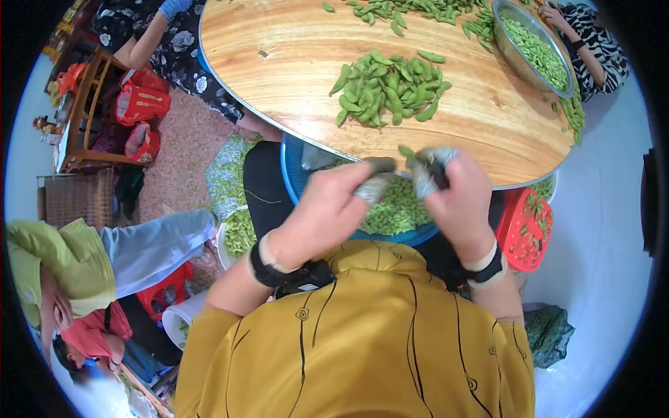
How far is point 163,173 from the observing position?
116.3cm

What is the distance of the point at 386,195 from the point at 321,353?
0.38 m

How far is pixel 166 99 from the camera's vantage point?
3.615ft

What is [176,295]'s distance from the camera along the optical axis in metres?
1.01

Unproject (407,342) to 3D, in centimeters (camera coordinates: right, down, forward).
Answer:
(7.3, 13.3, 16.5)

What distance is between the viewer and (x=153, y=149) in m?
1.12

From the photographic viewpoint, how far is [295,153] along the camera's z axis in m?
0.47

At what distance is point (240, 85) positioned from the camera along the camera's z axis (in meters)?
0.31

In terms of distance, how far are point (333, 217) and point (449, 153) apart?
128mm

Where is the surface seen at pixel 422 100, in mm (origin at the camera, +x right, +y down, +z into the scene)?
(128, -146, 260)

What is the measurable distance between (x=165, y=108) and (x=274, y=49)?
143.8cm

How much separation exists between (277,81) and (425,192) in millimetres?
279

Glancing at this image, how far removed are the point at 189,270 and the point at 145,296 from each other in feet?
1.27

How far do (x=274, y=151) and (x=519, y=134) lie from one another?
53.9 centimetres

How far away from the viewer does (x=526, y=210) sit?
0.53m

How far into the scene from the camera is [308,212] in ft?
0.66

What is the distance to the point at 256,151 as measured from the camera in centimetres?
49.4

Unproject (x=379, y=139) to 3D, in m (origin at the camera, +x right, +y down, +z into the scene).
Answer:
(0.067, -0.089, 0.288)
